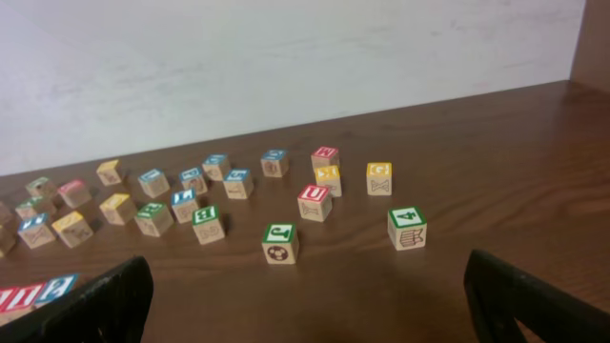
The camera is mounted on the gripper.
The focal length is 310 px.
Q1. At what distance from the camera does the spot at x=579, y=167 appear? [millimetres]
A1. That's 383 mm.

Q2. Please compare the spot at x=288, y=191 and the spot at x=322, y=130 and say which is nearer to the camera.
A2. The spot at x=288, y=191 sits closer.

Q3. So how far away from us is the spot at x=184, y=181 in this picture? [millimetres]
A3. Close to 439 mm.

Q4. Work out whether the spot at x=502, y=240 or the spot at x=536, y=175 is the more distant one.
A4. The spot at x=536, y=175, it's more distant.

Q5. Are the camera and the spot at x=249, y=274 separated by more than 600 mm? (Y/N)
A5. N

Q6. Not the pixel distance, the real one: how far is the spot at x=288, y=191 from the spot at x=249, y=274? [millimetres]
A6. Around 145 mm, point to point.

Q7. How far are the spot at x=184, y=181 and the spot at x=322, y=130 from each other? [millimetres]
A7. 270 mm or so.

